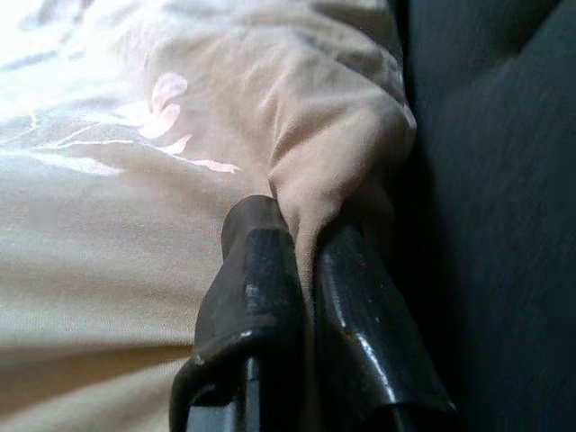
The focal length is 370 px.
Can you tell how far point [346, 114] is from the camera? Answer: roughly 10 cm
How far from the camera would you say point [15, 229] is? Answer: roughly 10 cm
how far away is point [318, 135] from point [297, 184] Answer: roughly 2 cm
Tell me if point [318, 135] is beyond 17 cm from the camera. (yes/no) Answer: no
